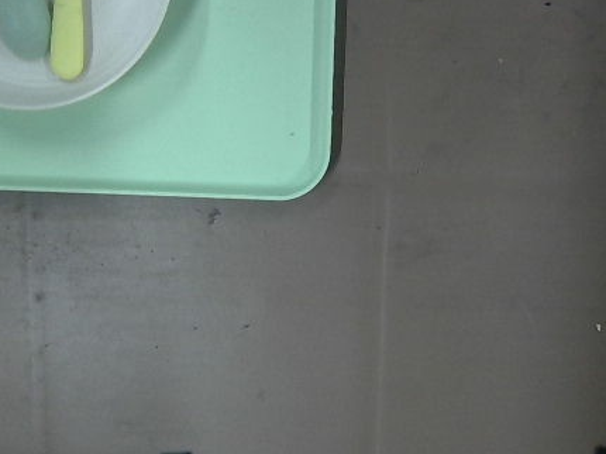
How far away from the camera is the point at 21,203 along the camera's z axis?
46.2cm

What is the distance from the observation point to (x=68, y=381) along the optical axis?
47.9cm

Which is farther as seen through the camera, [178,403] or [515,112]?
[178,403]

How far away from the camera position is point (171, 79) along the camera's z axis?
1.456ft

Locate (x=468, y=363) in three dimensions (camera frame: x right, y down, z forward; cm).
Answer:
(11.9, 9.8, 46.2)

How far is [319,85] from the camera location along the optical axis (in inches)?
17.25

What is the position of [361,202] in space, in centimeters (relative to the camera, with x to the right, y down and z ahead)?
(4.0, -1.7, 45.0)

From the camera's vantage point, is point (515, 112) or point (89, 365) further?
point (89, 365)

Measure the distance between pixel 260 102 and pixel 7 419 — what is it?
293 millimetres

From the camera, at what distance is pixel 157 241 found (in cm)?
46.1

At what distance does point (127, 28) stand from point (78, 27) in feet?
0.10

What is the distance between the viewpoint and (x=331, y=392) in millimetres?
471

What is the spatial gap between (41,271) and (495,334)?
0.32 m

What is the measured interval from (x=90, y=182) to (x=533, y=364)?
0.34 meters

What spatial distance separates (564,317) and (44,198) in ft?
1.22

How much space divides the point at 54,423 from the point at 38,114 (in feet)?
0.72

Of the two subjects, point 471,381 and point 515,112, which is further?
point 471,381

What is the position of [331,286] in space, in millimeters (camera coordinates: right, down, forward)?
(20, 42, 459)

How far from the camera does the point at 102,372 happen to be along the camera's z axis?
0.48 metres

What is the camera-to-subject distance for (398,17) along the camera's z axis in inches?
16.96

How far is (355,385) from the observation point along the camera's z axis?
0.47 metres
